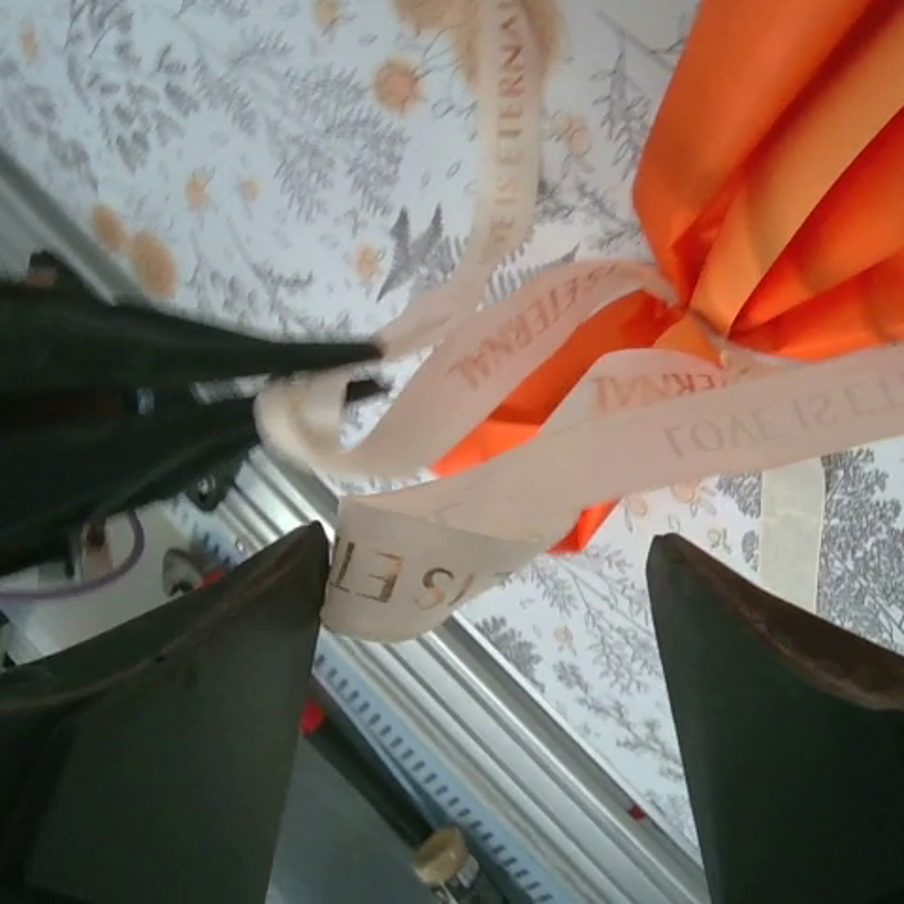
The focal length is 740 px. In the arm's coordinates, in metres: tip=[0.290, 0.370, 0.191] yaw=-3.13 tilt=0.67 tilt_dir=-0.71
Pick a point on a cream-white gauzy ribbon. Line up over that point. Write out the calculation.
Cream-white gauzy ribbon: at (445, 526)
Going straight down, the gripper lands at: (484, 544)
Offset right in the picture: about -0.001 m
Offset up in the picture: about 0.011 m
Picture right, in the arm's axes = (cos(yaw), sin(yaw)) = (cos(-3.13), sin(-3.13)) = (-1.000, -0.012)
Picture up, in the arm's axes = (-sin(yaw), cos(yaw)) = (0.012, -1.000)
Move = offset right * picture right + offset up * picture up = -0.001 * (-1.000, -0.012) + 0.011 * (0.012, -1.000) = (0.001, -0.011) m
Target = tip + move = (0.290, 0.370) + (0.001, -0.011) = (0.291, 0.359) m
Length of the move = sqrt(0.001^2 + (-0.011)^2) = 0.011 m
Lined up before moving (within 0.02 m)? 0.011 < 0.02, so yes
